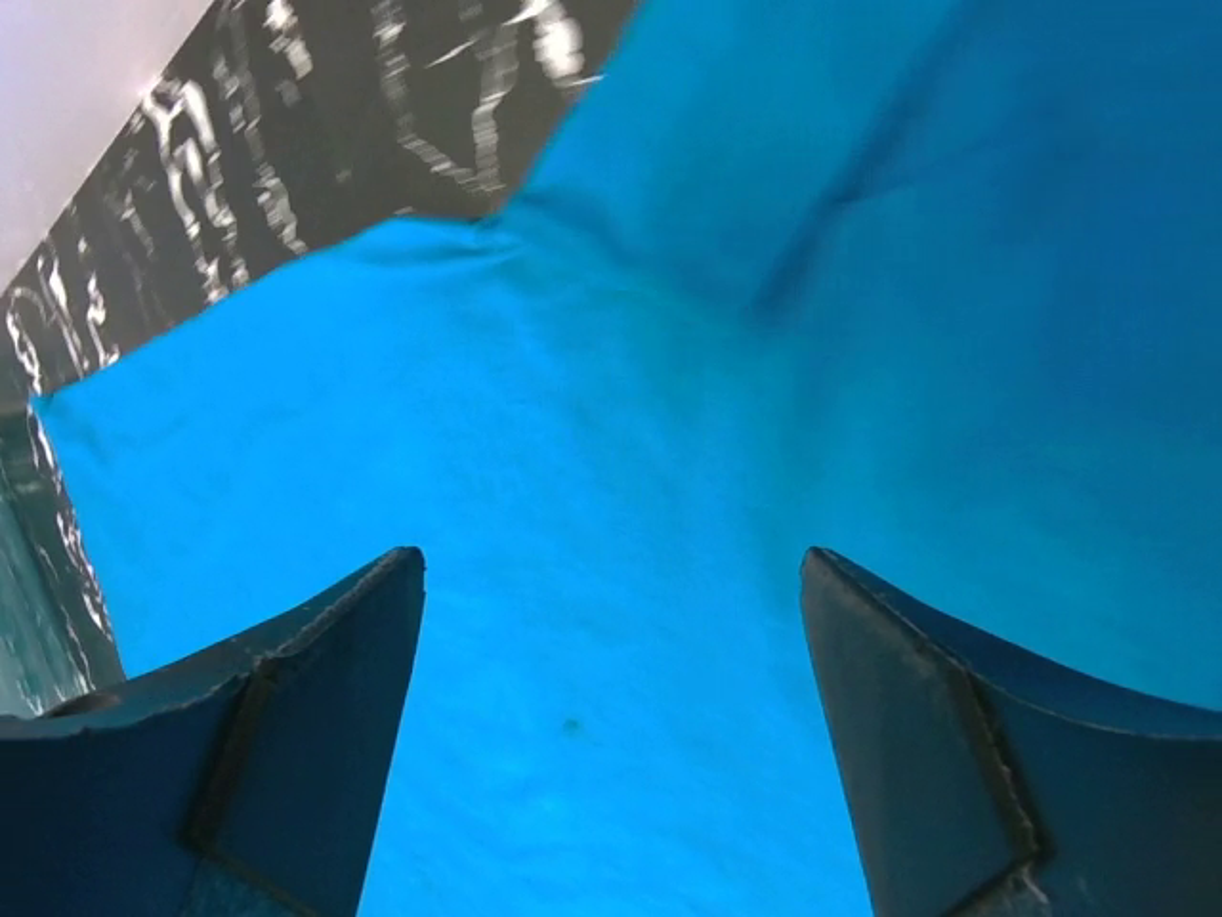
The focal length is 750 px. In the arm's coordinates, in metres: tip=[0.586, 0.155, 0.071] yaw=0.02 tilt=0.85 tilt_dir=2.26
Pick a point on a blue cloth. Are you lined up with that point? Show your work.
Blue cloth: pixel (854, 277)
Going straight down, the gripper lands at: (730, 502)
Offset right in the picture ≈ 0.029 m
Offset up in the picture ≈ 0.054 m
Picture right, in the arm's axes = (cos(yaw), sin(yaw)) = (cos(0.02), sin(0.02)) = (1.000, 0.020)
Picture up, in the arm's axes = (-sin(yaw), cos(yaw)) = (-0.020, 1.000)
Move = offset right × picture right + offset up × picture up = 0.029 × (1.000, 0.020) + 0.054 × (-0.020, 1.000) = (0.028, 0.055) m
New position = tip + move = (0.586, 0.155) + (0.028, 0.055) = (0.614, 0.210) m
Distance to move = √(0.028² + 0.055²) = 0.062 m
Lined up (within 0.02 m)? 0.062 ≥ 0.02, so no
